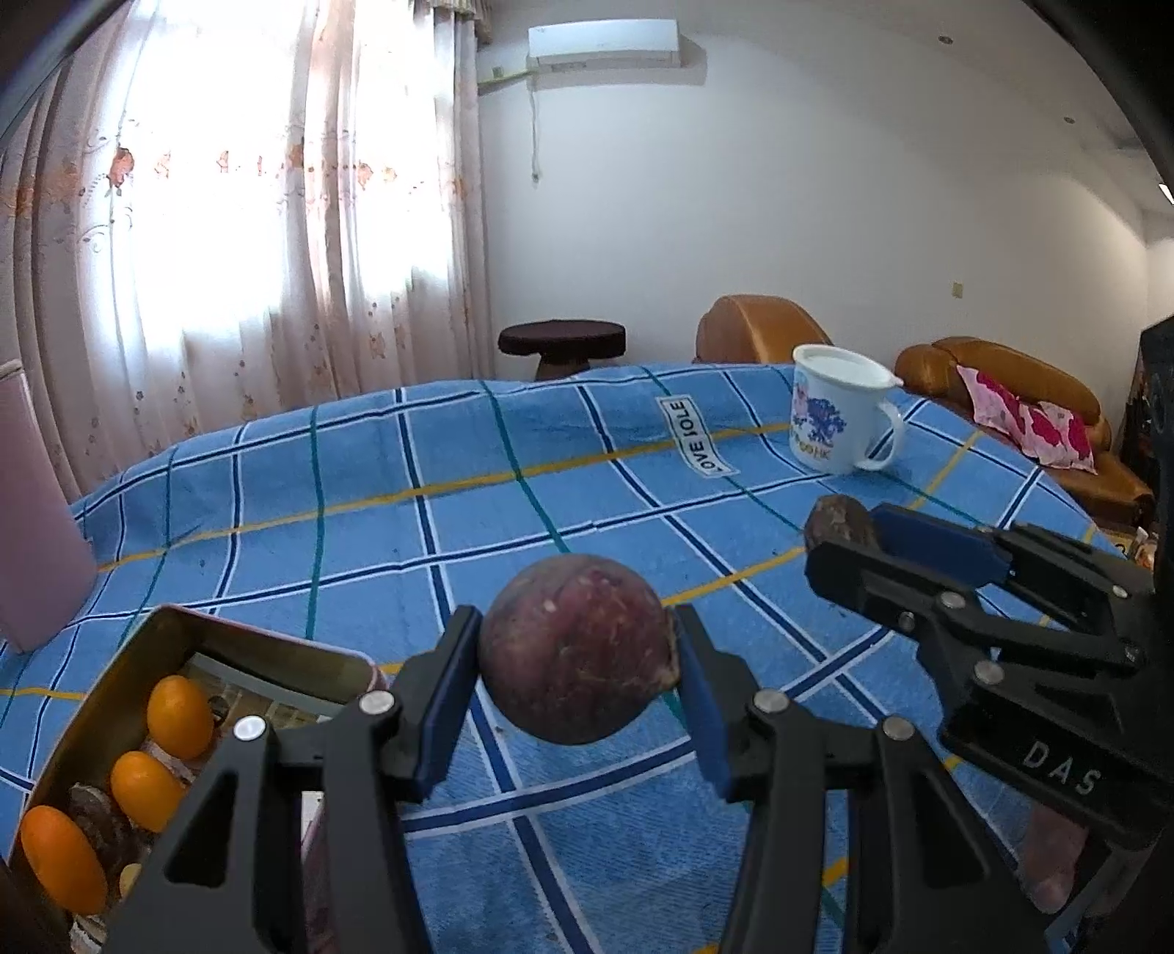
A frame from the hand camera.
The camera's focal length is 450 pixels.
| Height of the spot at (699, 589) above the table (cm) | 0.0 |
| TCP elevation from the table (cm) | 6.5 |
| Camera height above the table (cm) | 16.3 |
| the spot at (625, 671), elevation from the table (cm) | 8.2 |
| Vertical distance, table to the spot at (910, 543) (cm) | 8.3 |
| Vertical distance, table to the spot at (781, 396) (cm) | 3.1 |
